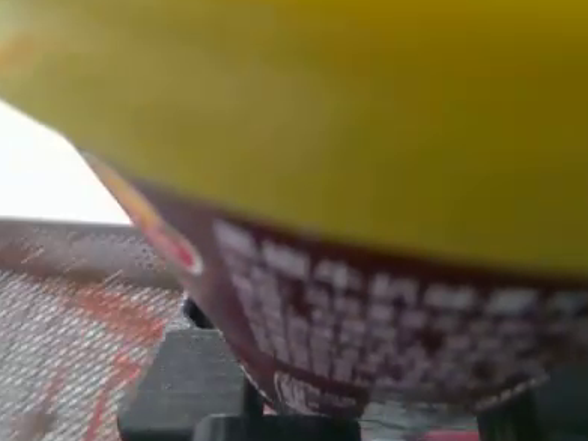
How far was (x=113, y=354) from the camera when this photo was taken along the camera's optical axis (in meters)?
0.50

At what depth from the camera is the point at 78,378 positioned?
0.49m

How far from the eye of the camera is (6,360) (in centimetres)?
50.5

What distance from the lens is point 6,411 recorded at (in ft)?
1.59

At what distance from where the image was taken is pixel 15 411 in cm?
48.3

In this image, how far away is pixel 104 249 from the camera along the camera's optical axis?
513 millimetres

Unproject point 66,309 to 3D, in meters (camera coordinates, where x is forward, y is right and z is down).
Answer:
(0.522, -0.230, 0.090)

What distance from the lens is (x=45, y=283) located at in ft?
1.75

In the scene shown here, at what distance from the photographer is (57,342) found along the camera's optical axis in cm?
50.8

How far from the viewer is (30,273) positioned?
1.764 ft
